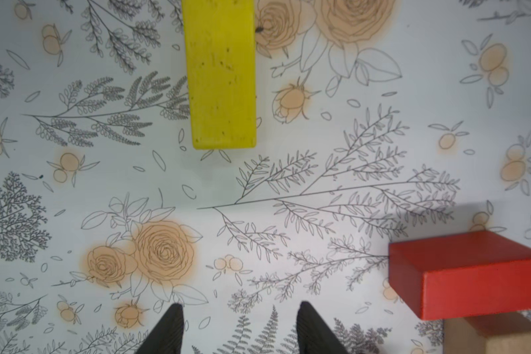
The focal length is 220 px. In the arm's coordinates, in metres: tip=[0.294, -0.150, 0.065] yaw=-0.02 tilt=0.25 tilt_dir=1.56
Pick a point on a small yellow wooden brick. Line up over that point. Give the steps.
Small yellow wooden brick: pixel (220, 67)
Going straight down, the gripper lands at: (237, 250)
Error right in the image ≈ -0.007 m
Error up in the image ≈ 0.095 m
Image right, in the arm's axes = (cos(yaw), sin(yaw)) = (cos(-0.02), sin(-0.02)) = (1.000, -0.020)
Image up, in the arm's axes = (-sin(yaw), cos(yaw)) = (0.020, 1.000)
Move = error right × image right + error up × image up = -0.007 × (1.000, -0.020) + 0.095 × (0.020, 1.000) = (-0.005, 0.095) m
Goal = tip + move = (0.294, -0.150) + (-0.005, 0.095) = (0.289, -0.055) m
Length of the move = √((-0.005)² + 0.095²) = 0.095 m
Lined up already (within 0.02 m)? 0.095 ≥ 0.02, so no
